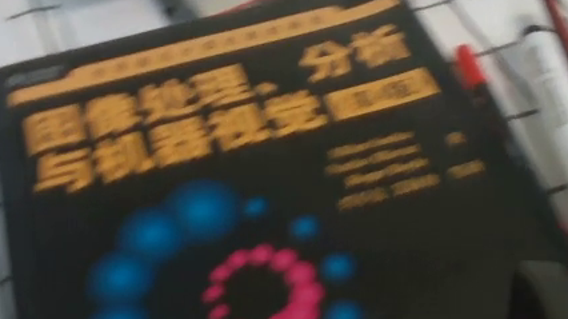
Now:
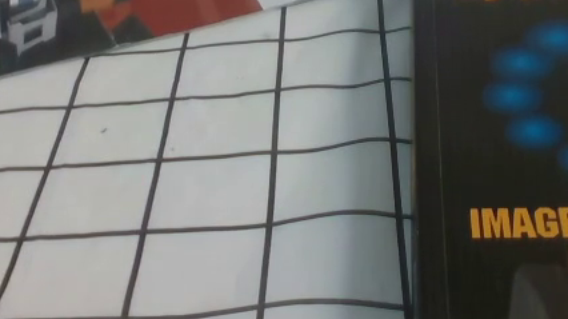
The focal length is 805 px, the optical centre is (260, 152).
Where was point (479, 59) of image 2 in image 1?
[77, 282]
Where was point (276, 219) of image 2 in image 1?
out of view
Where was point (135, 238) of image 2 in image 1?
out of view
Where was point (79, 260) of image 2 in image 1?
out of view
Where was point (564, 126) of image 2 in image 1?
out of view
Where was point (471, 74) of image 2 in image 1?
[71, 307]
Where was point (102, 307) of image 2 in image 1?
out of view
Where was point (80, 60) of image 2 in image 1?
out of view
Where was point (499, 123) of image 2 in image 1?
out of view
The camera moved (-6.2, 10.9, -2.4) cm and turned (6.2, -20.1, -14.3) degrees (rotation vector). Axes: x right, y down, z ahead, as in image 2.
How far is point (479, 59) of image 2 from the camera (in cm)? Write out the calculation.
Match in image 1: (77, 282)
Lens distortion: small
With the camera's turn undone = (77, 282) rotated by (-6.2, 20.1, 14.3) degrees = (322, 355)
Shift in y = 355 - 59 = 296 px
Pixels from centre = 355 - 152 = 203 px
Depth = (focal length * move down - pixels from centre * move ahead) / shift = (805 * 10.9 - 203 * (-2.4)) / 296 = (8774.5 - (-487.2)) / 296 = 9261.7 / 296 = 31.3 cm
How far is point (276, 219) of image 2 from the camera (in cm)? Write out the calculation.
Match in image 1: out of view, so can't triangulate
Depth by eye ~ 30.9 cm
